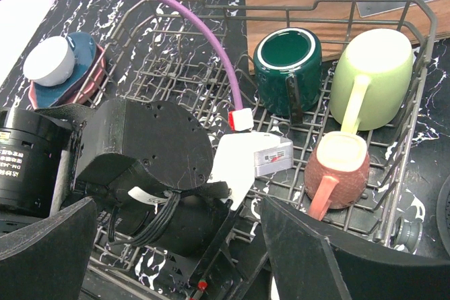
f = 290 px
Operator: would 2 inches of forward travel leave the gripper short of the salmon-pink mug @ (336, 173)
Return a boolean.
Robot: True
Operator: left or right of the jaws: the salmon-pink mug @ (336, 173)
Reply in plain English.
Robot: In the photo, the salmon-pink mug @ (336, 173) is found to the right of the gripper.
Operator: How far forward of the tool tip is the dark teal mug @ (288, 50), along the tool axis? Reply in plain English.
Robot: Along where the gripper points, the separation between its tips and the dark teal mug @ (288, 50) is 10.4 inches.
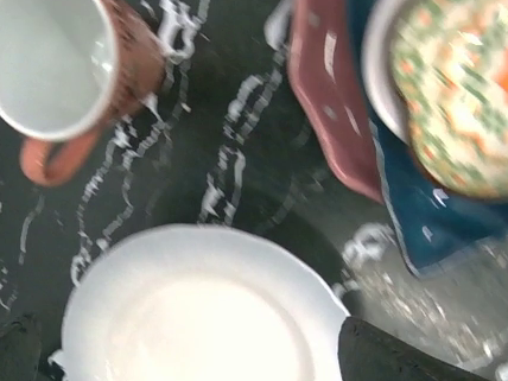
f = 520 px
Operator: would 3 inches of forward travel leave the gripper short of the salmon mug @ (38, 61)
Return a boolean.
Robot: True
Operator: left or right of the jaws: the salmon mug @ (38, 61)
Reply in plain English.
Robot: In the photo, the salmon mug @ (38, 61) is found to the left of the gripper.
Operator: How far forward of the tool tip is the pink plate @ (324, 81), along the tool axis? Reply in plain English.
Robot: Along where the gripper points, the separation between its tips and the pink plate @ (324, 81) is 5.6 inches.
